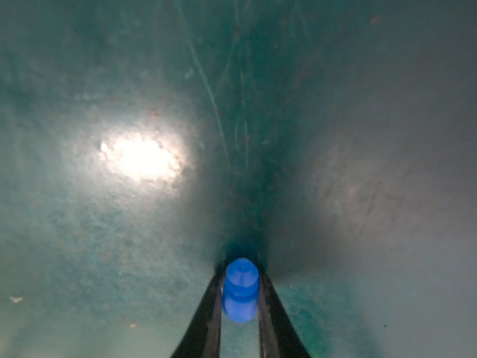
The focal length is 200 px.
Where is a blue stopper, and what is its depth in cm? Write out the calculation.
Location: (241, 283)
Edge pixels: (223, 289), (258, 291)
Size in pixels = sqrt((258 - 223)**2 + (291 - 289)**2) = 35 px
Physical size ~ 1.4 cm
Depth = focal length * physical size / size in pixels = 200 * 1.4 / 35 = 8.0 cm
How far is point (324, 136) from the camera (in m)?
0.061
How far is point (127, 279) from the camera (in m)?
0.098
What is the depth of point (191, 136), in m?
0.062
